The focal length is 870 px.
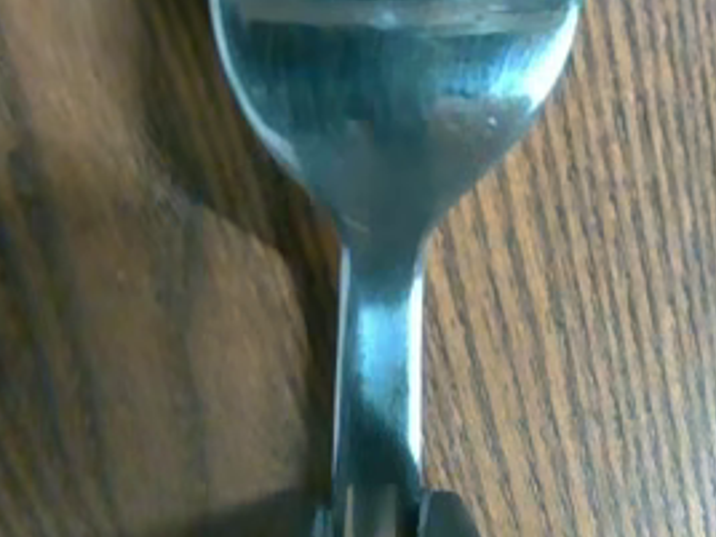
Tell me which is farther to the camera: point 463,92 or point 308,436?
point 308,436

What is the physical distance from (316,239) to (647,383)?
0.040 meters

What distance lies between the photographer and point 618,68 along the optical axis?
0.080 m

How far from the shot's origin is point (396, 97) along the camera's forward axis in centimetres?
6.8

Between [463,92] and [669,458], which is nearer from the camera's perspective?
[463,92]

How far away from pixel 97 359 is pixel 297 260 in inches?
0.90

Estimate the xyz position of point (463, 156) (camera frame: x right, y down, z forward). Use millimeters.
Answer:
(9, -9, 70)

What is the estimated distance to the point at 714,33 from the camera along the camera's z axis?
0.079 m

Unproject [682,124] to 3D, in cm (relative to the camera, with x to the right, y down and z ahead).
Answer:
(3.1, -1.4, 8.2)

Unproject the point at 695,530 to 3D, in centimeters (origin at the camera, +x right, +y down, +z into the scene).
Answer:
(4.0, 3.1, 10.3)

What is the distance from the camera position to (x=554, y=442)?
9.6 centimetres

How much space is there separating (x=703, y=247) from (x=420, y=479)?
0.039 m

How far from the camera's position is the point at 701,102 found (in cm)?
8.2

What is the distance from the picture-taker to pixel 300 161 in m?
0.071

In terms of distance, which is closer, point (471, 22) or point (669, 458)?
point (471, 22)

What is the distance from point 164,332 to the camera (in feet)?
0.288

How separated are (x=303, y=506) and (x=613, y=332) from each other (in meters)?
0.037

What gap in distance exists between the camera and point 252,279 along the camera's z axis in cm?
8.6

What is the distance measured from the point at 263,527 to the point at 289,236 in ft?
0.115

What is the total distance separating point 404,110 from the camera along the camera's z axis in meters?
0.068

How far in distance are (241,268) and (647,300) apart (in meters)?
0.042
